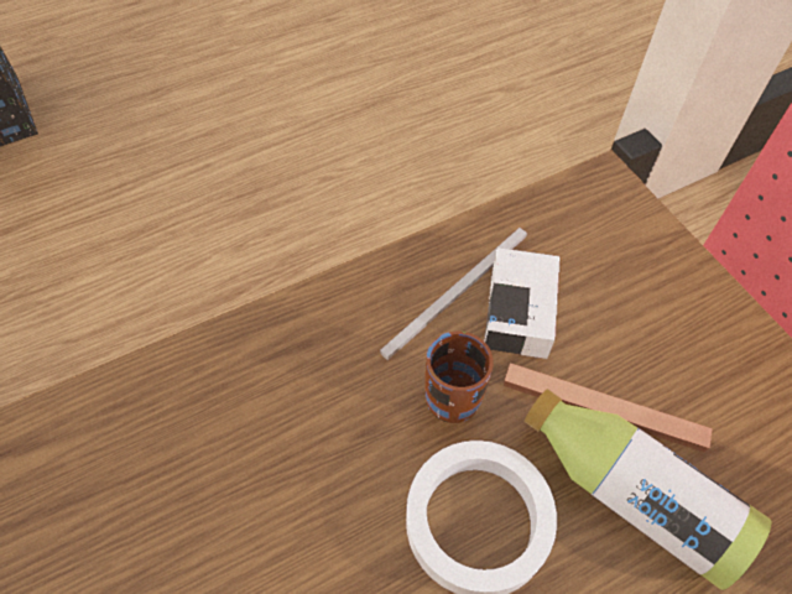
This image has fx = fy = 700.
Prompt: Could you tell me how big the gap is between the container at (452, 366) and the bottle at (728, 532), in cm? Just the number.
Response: 3

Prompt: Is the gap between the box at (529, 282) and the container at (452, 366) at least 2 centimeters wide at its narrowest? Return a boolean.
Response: true

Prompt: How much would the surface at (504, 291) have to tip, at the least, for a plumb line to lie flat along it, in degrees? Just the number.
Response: 90

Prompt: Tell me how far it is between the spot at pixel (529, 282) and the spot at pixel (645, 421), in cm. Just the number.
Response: 14

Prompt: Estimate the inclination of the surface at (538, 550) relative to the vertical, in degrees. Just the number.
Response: 90

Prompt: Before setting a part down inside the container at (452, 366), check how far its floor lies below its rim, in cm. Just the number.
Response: 6

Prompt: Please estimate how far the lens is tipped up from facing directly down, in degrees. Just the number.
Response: 33

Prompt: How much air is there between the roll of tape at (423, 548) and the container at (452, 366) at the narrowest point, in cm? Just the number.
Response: 2

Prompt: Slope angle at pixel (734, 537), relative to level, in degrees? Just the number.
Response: 17

